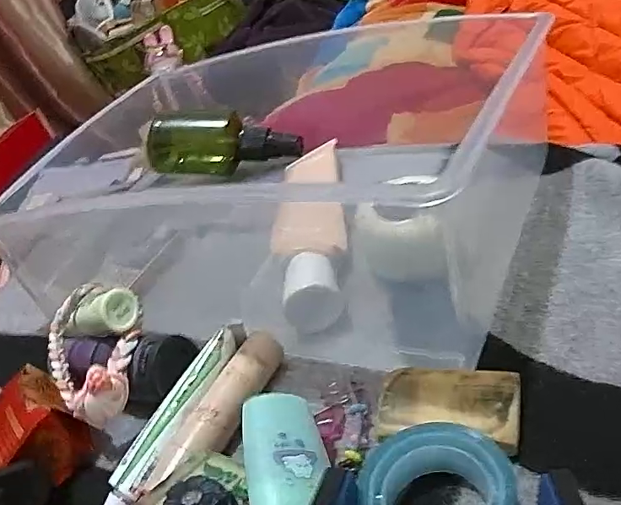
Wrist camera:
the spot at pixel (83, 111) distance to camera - 1827 mm
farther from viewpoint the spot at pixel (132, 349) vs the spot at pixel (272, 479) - the spot at pixel (132, 349)
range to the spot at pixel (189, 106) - 343 mm
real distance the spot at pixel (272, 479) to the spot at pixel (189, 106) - 279 mm
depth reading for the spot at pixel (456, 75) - 245 mm
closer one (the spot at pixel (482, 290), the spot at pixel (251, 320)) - the spot at pixel (482, 290)
